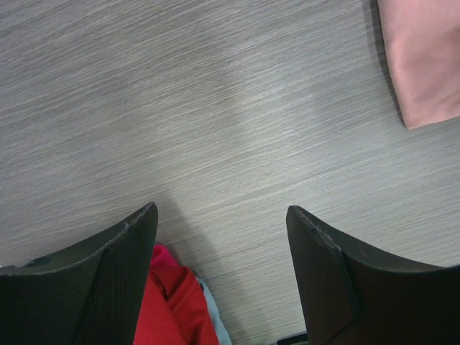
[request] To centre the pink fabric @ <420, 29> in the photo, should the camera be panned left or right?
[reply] right
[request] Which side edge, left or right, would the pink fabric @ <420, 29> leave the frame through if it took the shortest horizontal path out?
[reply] right
